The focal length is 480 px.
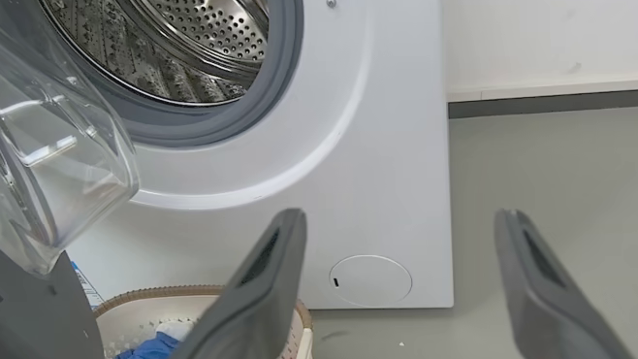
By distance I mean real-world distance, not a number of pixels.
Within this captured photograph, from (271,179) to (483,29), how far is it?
65.1cm

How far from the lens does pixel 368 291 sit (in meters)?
0.665

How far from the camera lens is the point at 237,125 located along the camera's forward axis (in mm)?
556

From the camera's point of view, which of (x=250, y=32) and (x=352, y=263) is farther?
(x=250, y=32)

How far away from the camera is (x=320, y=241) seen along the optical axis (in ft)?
2.027

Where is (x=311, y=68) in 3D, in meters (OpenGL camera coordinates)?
(-0.007, 0.113, -0.498)

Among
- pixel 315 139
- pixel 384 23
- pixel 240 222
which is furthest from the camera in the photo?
pixel 240 222

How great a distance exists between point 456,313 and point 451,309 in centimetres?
1.1

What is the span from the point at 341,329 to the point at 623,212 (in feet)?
1.743

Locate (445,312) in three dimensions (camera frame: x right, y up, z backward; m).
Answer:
(0.188, -0.200, -0.690)

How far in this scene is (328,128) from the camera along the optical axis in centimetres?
53.3

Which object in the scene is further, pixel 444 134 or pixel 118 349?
pixel 118 349

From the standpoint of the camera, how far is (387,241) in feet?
1.968

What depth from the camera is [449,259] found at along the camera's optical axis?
60.1cm

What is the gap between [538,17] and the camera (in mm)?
950

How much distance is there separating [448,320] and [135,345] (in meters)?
0.429

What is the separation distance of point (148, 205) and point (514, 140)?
0.748 m

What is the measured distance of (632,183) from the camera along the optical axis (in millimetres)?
820

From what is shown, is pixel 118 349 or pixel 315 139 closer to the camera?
pixel 315 139

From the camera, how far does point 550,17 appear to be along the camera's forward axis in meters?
0.945

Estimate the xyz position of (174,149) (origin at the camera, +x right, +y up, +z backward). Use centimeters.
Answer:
(-16.8, 3.4, -59.5)

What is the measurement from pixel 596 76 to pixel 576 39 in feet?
0.339

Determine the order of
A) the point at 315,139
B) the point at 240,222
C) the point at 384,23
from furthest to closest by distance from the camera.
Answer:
the point at 240,222 → the point at 315,139 → the point at 384,23
